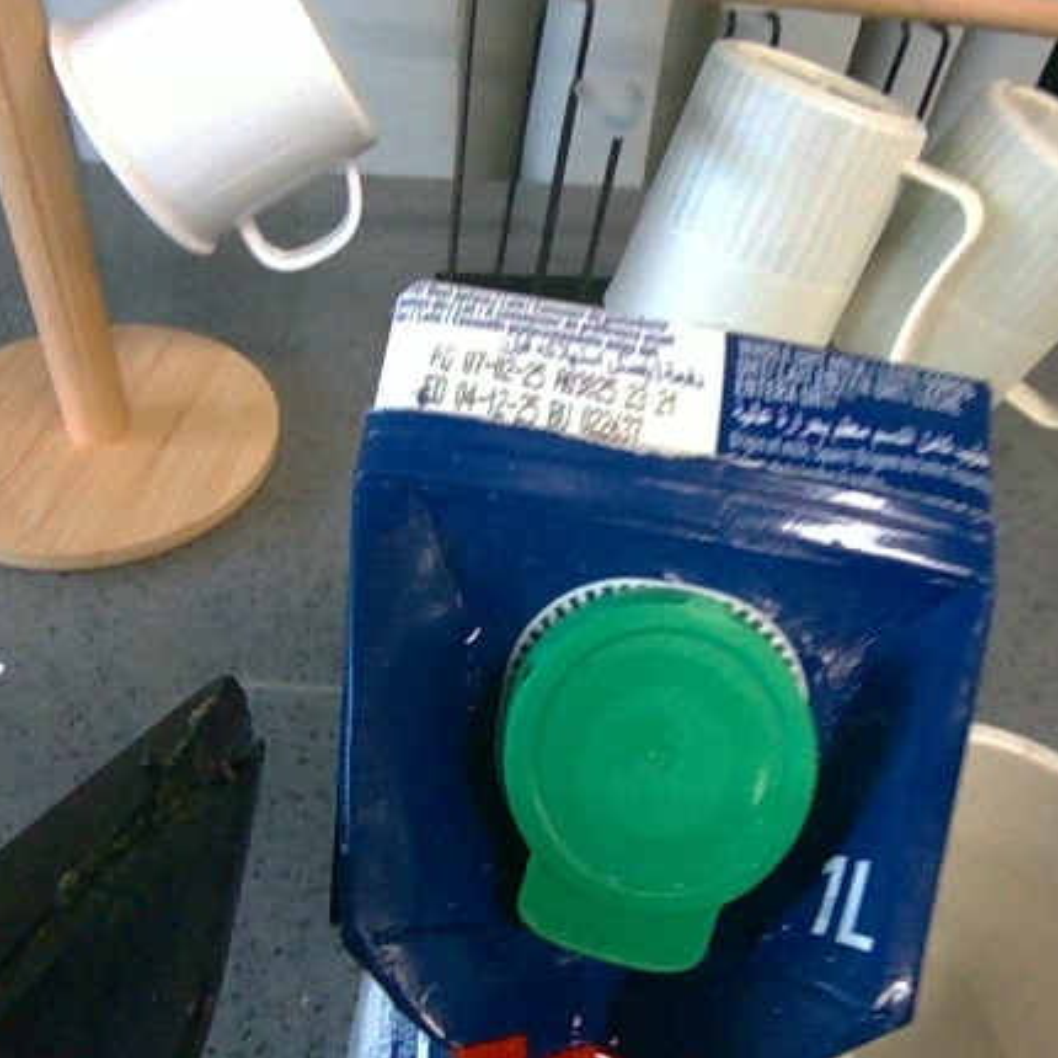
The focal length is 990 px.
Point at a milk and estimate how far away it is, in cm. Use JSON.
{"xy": [665, 741], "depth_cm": 8.8}
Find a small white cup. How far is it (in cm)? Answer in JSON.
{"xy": [222, 87], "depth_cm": 26.6}
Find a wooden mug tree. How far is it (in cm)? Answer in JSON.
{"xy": [23, 198], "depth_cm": 28.5}
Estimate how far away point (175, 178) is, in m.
0.273
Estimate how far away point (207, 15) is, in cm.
26.4
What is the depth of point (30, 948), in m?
0.064
